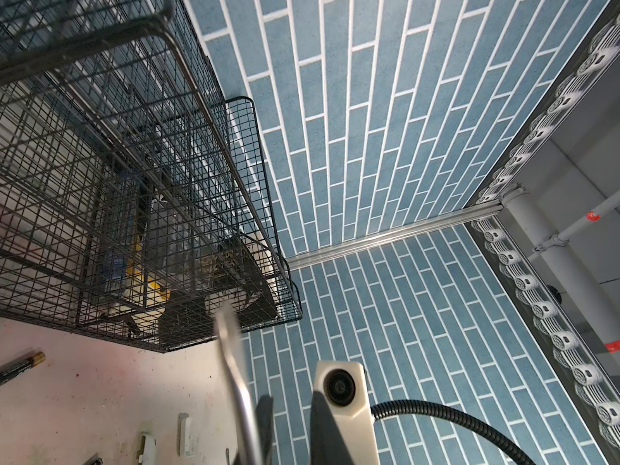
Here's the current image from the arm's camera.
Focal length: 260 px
Is it the point at [583, 87] or the point at [370, 292] that's farther from the camera?
=> The point at [370, 292].
Estimate the distance that separates the point at [424, 248] and the point at [427, 174]. Give it in centimetres. A rough figure will do. Don't use digits.
=> Twenty-seven centimetres.
checking depth order, the point at [230, 86] or the point at [121, 33] nearer the camera?
=> The point at [121, 33].
Measure how far the point at [230, 86] and the point at [121, 33] are from each other. Give it in centimetres. A rough figure will do. Don't use digits.
=> Thirty-six centimetres.
Estimate the camera's range to the point at [424, 248]. Give it in centimetres. A rough figure will do. Don't use digits.
=> Eighty-eight centimetres.
